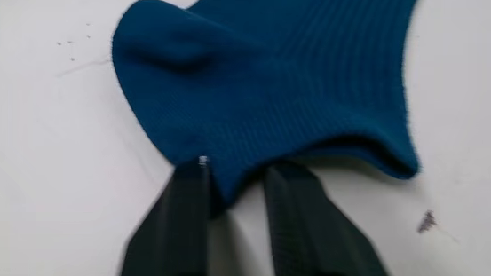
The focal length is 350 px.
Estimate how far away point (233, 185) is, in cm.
9.3
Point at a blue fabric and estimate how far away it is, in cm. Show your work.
Position in the image: (281, 66)
Endpoints: (113, 61), (401, 61)
Size in the image = 401 - 113 = 288 px
Physical size ≈ 9.7 cm
Distance from the camera = focal length × physical size / size in the image = 350 × 9.7 / 288 = 11.8 cm
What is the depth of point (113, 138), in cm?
11.0
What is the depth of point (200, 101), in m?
0.11
